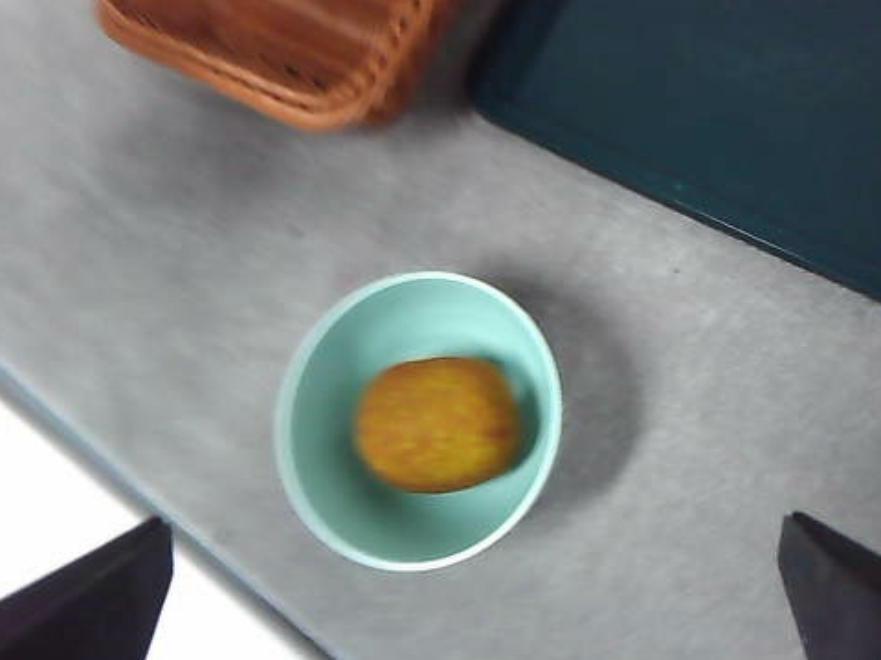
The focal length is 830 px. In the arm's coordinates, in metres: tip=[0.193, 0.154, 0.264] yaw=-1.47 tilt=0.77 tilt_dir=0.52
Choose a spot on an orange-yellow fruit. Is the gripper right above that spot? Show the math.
Orange-yellow fruit: pixel (435, 424)
Spot straight below the gripper: (686, 594)
Gap right in the picture ≈ -0.089 m
Gap up in the picture ≈ 0.064 m
Picture right, in the arm's axes = (cos(yaw), sin(yaw)) = (cos(-1.47), sin(-1.47)) = (0.101, -0.995)
Picture up, in the arm's axes = (-sin(yaw), cos(yaw)) = (0.995, 0.101)
Move = gap right × picture right + gap up × picture up = -0.089 × (0.101, -0.995) + 0.064 × (0.995, 0.101) = (0.055, 0.095) m
New position = tip + move = (0.193, 0.154) + (0.055, 0.095) = (0.248, 0.249) m
Length of the move = √(0.055² + 0.095²) = 0.110 m
Lined up (within 0.02 m)? 0.110 ≥ 0.02, so no
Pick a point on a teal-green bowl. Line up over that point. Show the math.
Teal-green bowl: pixel (314, 457)
Spot straight below the gripper: (686, 594)
Gap right in the picture ≈ -0.139 m
Gap up in the picture ≈ 0.051 m
Picture right, in the arm's axes = (cos(yaw), sin(yaw)) = (cos(-1.47), sin(-1.47)) = (0.101, -0.995)
Picture up, in the arm's axes = (-sin(yaw), cos(yaw)) = (0.995, 0.101)
Move = gap right × picture right + gap up × picture up = -0.139 × (0.101, -0.995) + 0.051 × (0.995, 0.101) = (0.037, 0.143) m
New position = tip + move = (0.193, 0.154) + (0.037, 0.143) = (0.230, 0.297) m
Length of the move = √(0.037² + 0.143²) = 0.148 m
Lined up before moving (within 0.02 m)? 0.148 ≥ 0.02, so no
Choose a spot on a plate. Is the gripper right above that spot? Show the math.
Plate: pixel (773, 90)
Spot straight below the gripper: (686, 594)
Gap right in the picture ≈ 0.054 m
Gap up in the picture ≈ 0.214 m
Picture right, in the arm's axes = (cos(yaw), sin(yaw)) = (cos(-1.47), sin(-1.47)) = (0.101, -0.995)
Picture up, in the arm's axes = (-sin(yaw), cos(yaw)) = (0.995, 0.101)
Move = gap right × picture right + gap up × picture up = 0.054 × (0.101, -0.995) + 0.214 × (0.995, 0.101) = (0.218, -0.032) m
New position = tip + move = (0.193, 0.154) + (0.218, -0.032) = (0.411, 0.122) m
Length of the move = √(0.218² + (-0.032)²) = 0.220 m
Lined up (within 0.02 m)? 0.220 ≥ 0.02, so no
